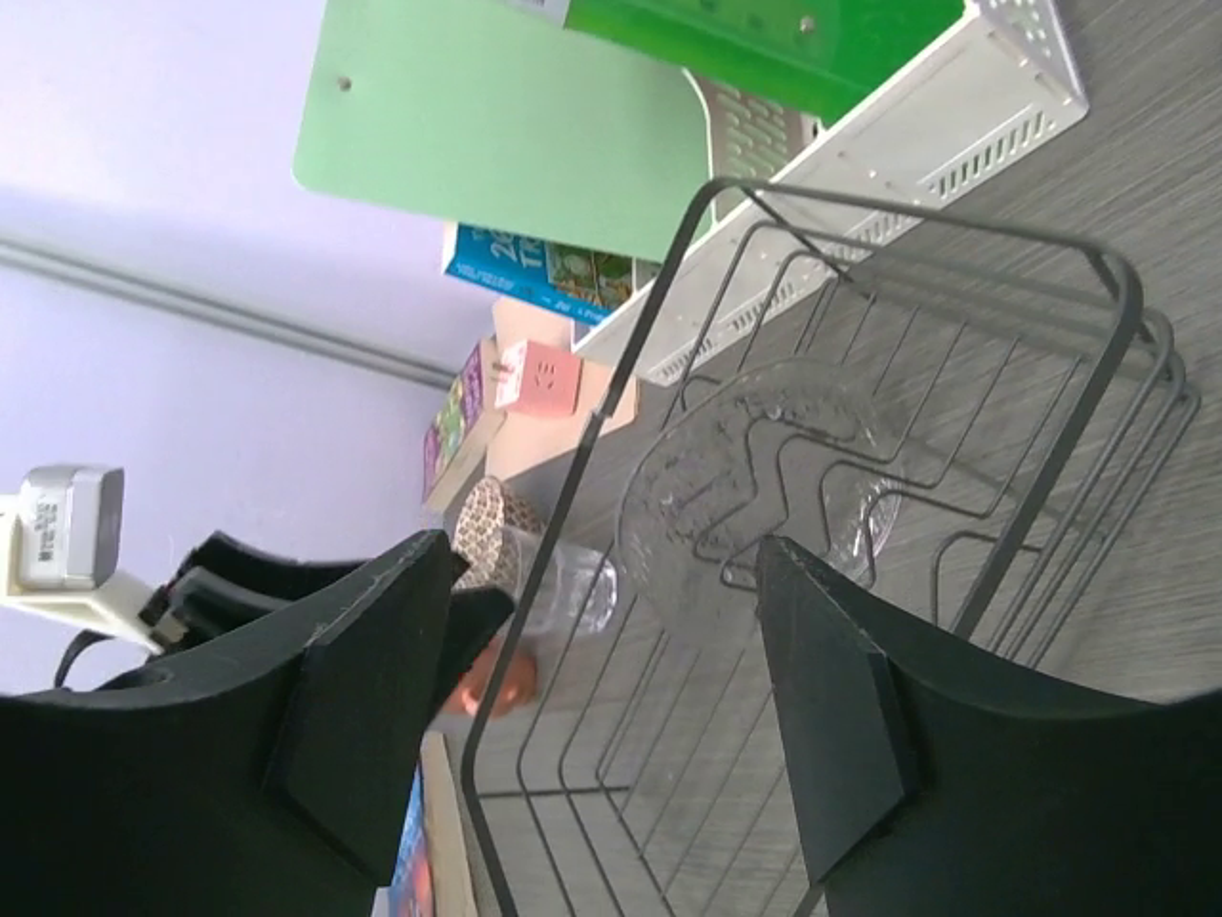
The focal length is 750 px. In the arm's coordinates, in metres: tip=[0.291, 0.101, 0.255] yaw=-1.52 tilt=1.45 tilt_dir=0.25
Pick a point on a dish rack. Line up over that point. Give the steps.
Dish rack: pixel (1016, 363)
Where the gripper would land: (1171, 673)
Error right in the image: about -0.021 m
Error up in the image: about 0.142 m
Image right, in the arm's axes = (cos(yaw), sin(yaw)) = (cos(-1.52), sin(-1.52)) = (0.051, -0.999)
Image up, in the arm's axes = (-sin(yaw), cos(yaw)) = (0.999, 0.051)
Move = error right * image right + error up * image up = -0.021 * (0.051, -0.999) + 0.142 * (0.999, 0.051) = (0.141, 0.028) m
Goal = tip + move = (0.291, 0.101) + (0.141, 0.028) = (0.432, 0.129) m
Distance to move = sqrt(0.141^2 + 0.028^2) = 0.144 m
Already lined up (within 0.02 m)? 0.144 >= 0.02, so no
